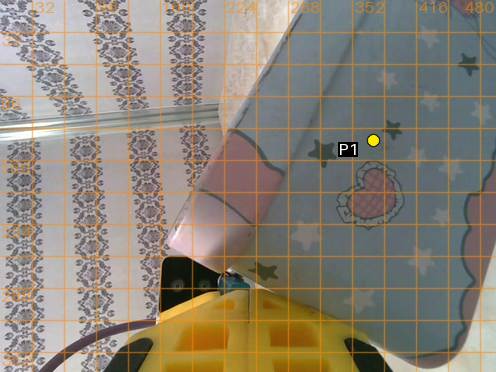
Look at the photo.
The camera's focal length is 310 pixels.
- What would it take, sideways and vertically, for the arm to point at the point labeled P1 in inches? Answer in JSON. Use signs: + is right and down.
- {"right_in": 1, "down_in": -2}
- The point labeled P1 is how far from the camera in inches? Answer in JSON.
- {"result_in": 4}
